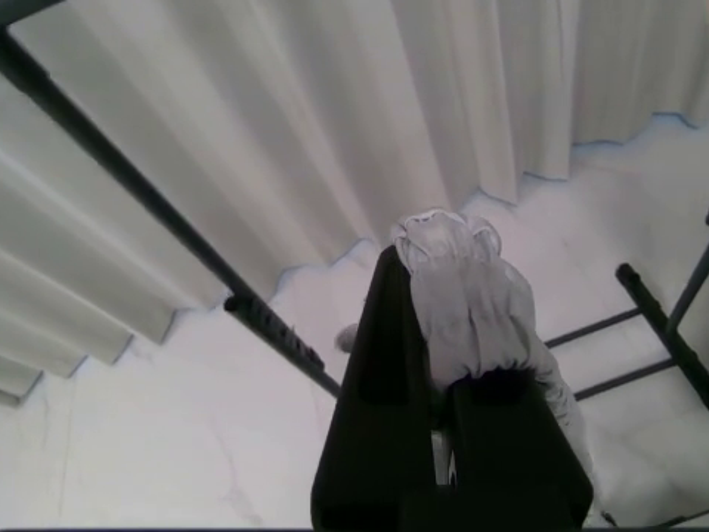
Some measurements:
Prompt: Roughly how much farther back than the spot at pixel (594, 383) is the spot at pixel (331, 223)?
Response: around 1.0 feet

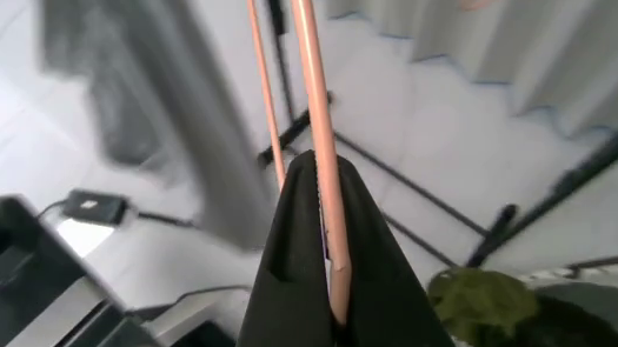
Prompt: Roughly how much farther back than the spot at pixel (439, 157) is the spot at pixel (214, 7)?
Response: around 1.4 feet

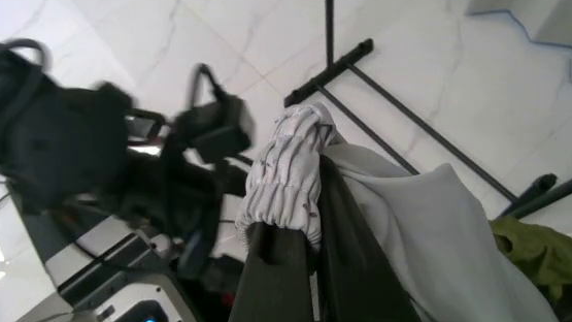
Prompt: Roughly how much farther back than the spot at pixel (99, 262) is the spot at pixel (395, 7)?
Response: around 2.7 feet

